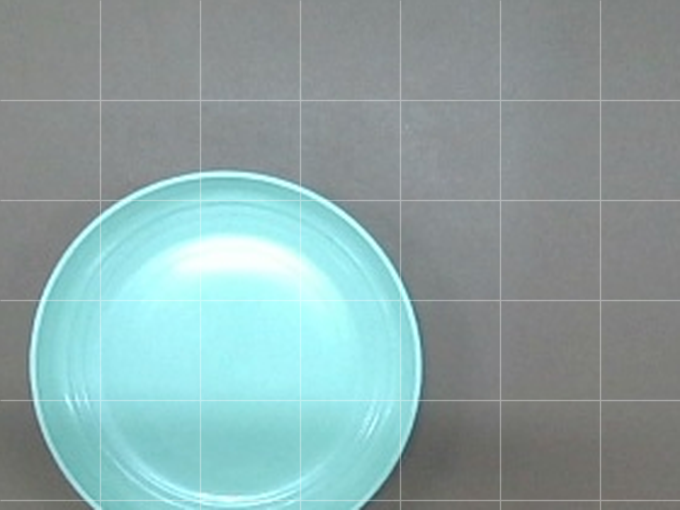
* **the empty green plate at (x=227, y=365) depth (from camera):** 49 centimetres.
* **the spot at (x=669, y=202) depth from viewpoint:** 50 centimetres.
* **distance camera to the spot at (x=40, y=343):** 47 centimetres.
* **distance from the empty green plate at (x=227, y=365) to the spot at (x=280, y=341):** 3 centimetres.
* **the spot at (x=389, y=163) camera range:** 50 centimetres.
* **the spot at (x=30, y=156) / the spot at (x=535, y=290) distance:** 27 centimetres.
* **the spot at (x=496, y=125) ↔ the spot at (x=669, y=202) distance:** 10 centimetres.
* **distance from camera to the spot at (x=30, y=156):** 49 centimetres.
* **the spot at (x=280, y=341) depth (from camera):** 49 centimetres.
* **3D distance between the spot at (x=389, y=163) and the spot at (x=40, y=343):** 20 centimetres.
